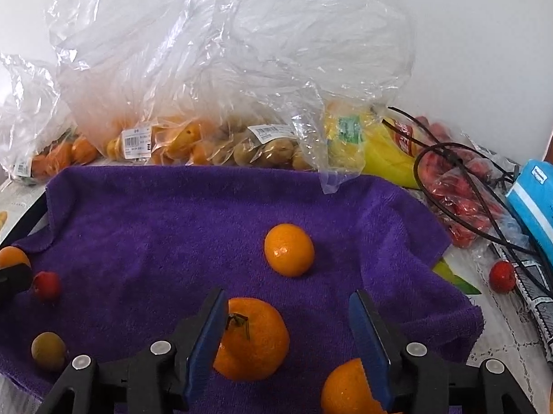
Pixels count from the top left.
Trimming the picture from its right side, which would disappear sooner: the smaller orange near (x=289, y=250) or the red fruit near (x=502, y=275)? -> the red fruit
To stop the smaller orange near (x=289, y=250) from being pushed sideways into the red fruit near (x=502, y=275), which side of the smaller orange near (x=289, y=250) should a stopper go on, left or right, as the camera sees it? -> right
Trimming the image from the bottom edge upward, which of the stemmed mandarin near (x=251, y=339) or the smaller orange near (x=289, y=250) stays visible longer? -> the smaller orange
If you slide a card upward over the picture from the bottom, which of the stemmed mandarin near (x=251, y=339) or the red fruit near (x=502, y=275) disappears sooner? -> the stemmed mandarin
